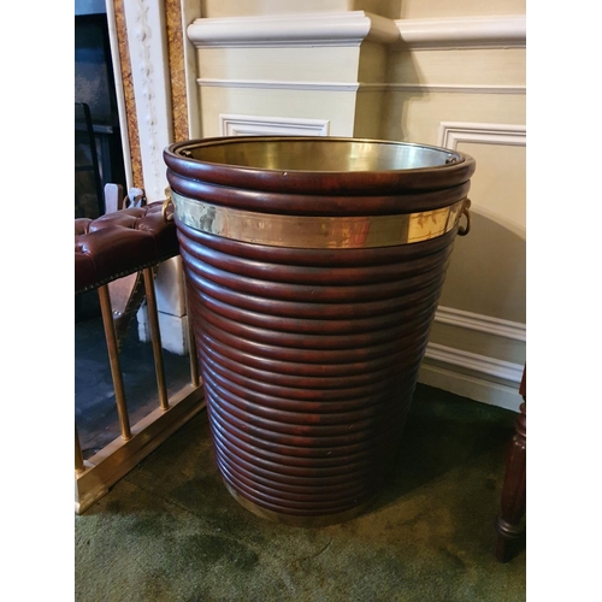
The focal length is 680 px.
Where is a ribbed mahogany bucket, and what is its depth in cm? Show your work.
Pixel: (312, 306)
Edges: (297, 523), (323, 140)
Apparent size = √((323 − 297)² + (523 − 140)²) = 384 px
Physical size ≈ 65.7 cm
Distance = focal length × physical size ÷ apparent size = 680 × 65.7 ÷ 384 = 116.3 cm
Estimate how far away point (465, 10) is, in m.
1.550
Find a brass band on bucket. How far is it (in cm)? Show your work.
Pixel: (316, 226)
Edges: (176, 214), (450, 229)
Apparent size = √((450 − 176)² + (229 − 214)²) = 274 px
Physical size ≈ 43.7 cm
Distance = focal length × physical size ÷ apparent size = 680 × 43.7 ÷ 274 = 108.5 cm
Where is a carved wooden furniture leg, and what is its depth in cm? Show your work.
Pixel: (514, 491)
Edges: (505, 561), (524, 371)
Apparent size = √((524 − 505)² + (561 − 371)²) = 191 px
Physical size ≈ 36.3 cm
Distance = focal length × physical size ÷ apparent size = 680 × 36.3 ÷ 191 = 129.2 cm
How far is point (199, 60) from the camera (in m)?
1.768
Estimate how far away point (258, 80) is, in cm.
170.1
